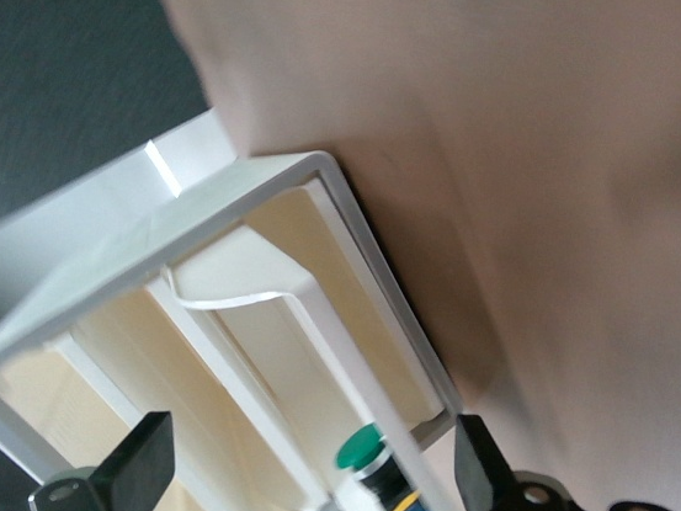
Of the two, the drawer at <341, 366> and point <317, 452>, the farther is point <317, 452>.
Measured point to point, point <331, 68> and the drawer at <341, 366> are 172 millimeters apart.
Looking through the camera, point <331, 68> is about 283 millimeters away.
